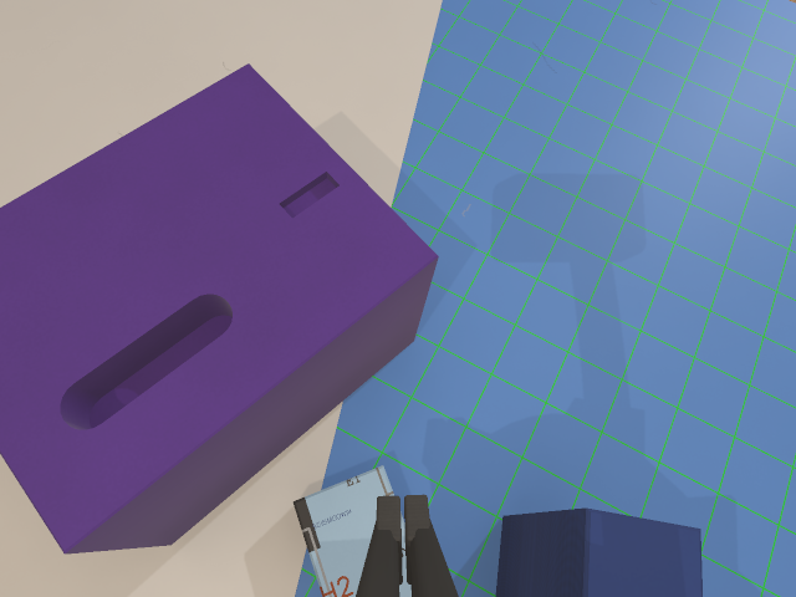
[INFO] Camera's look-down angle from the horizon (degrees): 68
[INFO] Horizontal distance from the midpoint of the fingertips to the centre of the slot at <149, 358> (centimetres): 7.0
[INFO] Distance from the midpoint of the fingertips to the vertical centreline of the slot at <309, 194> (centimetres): 8.5
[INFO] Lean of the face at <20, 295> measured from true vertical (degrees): 90
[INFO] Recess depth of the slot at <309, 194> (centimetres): 0.3
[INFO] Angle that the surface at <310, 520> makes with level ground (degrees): 0
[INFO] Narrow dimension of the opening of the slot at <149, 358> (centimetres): 1.2
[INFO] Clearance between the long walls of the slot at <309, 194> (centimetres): 0.6
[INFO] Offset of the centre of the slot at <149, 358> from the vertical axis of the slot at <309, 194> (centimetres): 5.8
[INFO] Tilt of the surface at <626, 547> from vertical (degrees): 90
